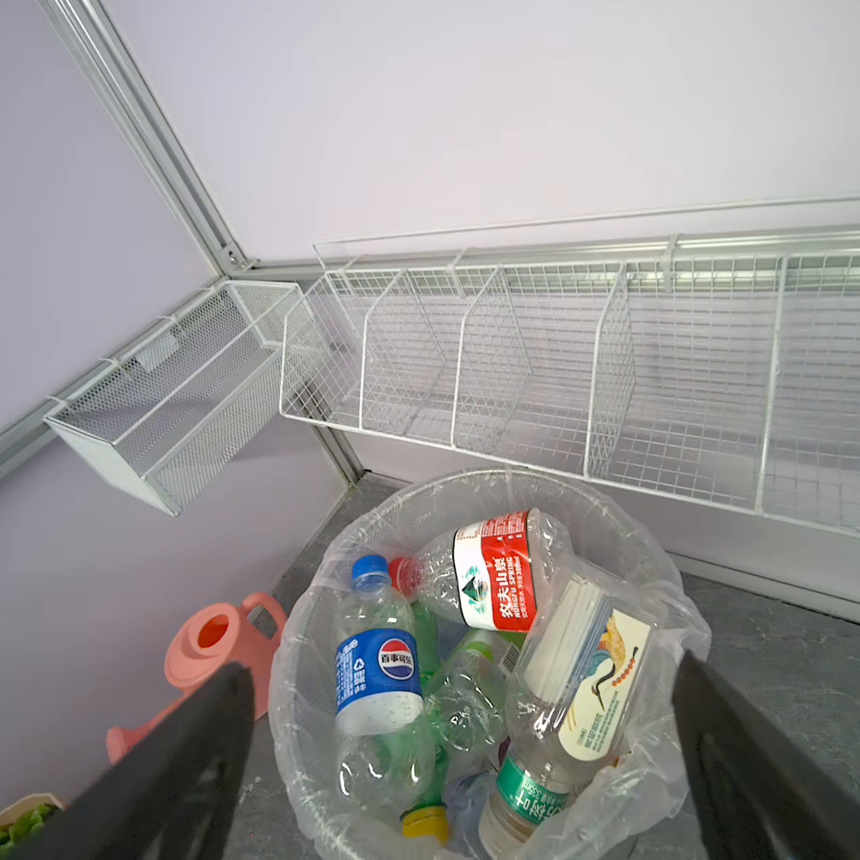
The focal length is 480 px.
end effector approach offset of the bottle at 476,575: 20.6 centimeters.
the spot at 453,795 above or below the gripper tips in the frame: Below.
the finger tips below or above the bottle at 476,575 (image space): Below.
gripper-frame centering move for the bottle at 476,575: Right by 1.1 centimeters and down by 16.5 centimeters.
